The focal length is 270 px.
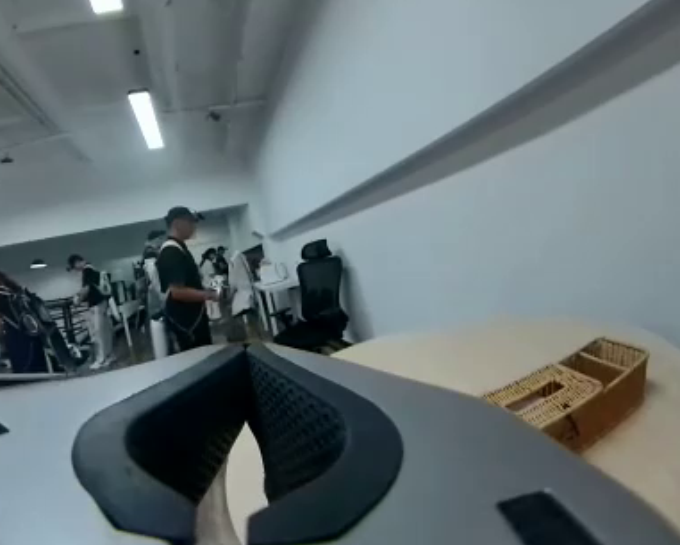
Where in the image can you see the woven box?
[572,397]

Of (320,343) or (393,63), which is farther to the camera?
(320,343)

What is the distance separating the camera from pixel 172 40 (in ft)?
5.072

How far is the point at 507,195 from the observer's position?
116.2 cm

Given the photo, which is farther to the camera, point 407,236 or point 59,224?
point 59,224

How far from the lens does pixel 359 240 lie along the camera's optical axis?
227.9cm

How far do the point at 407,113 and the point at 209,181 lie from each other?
3616 mm

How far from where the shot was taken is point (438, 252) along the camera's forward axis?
162.3cm

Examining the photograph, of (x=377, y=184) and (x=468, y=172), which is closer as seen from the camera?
(x=468, y=172)

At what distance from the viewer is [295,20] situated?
169.1cm

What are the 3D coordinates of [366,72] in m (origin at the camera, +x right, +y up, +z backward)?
(0.232, 1.170, -1.383)

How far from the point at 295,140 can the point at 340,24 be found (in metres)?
1.235

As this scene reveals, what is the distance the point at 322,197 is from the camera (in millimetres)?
2314

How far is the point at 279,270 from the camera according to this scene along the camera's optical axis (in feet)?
12.027

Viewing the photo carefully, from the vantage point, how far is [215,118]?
2524 mm

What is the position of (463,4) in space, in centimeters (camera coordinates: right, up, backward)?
(60.3, 101.8, -78.6)

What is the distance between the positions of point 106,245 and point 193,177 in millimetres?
2176

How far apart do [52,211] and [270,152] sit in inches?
143.26
